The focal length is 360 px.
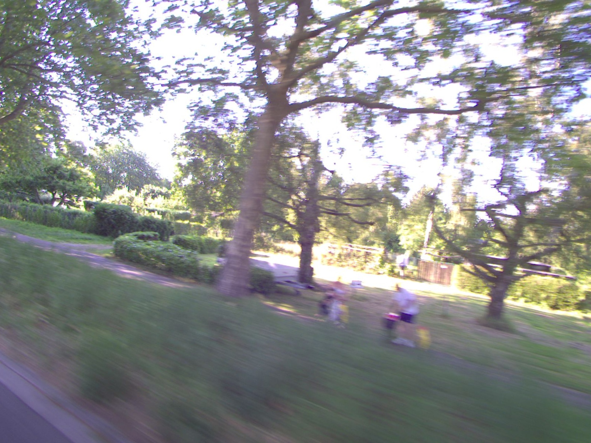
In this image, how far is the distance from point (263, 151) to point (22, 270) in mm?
4347

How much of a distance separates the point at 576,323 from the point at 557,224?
35.5 feet

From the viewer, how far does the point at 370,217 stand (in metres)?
18.6

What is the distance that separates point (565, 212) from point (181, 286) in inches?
482

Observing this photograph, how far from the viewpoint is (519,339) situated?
38.3 ft

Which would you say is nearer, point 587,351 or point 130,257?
point 587,351

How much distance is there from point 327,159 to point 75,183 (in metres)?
31.9

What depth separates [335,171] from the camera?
1755 cm

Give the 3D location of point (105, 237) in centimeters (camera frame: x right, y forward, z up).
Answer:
(-1424, 2738, -119)

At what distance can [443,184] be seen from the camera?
16225 millimetres

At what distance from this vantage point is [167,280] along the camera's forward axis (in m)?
14.3

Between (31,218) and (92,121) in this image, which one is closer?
(92,121)

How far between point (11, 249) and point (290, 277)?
10.6m

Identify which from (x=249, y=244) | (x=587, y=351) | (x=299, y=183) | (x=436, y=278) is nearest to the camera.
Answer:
(x=249, y=244)

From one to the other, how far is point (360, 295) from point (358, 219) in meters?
4.13

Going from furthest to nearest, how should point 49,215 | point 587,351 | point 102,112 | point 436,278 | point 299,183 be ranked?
1. point 49,215
2. point 436,278
3. point 102,112
4. point 299,183
5. point 587,351

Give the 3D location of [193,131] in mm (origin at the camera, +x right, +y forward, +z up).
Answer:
(-3521, 12701, 2994)

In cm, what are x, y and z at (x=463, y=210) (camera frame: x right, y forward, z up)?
(641, 1384, 40)

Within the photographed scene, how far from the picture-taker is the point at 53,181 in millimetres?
38435

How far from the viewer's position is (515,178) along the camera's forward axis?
442 inches

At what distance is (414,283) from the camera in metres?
23.9

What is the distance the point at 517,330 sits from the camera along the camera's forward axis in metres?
13.1

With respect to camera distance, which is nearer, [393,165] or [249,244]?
[249,244]
